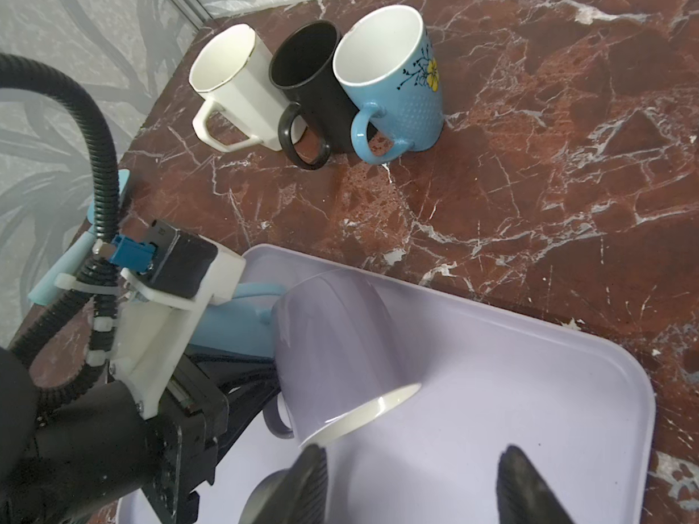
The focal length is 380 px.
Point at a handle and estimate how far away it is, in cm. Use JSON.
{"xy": [210, 106], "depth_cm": 38.9}
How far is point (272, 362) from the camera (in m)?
0.293
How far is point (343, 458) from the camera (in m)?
0.294
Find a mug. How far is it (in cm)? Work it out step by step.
Position in the image: (256, 99)
Edges: (198, 93), (274, 86)
Apparent span = sqrt((274 - 198)^2 + (93 - 86)^2) = 76 px
Real span ≈ 7.4 cm
Depth = focal length * real span / apparent span = 380 * 7.4 / 76 = 37.0 cm
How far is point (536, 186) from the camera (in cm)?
32.7
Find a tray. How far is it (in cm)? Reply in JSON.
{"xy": [528, 383], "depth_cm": 26.5}
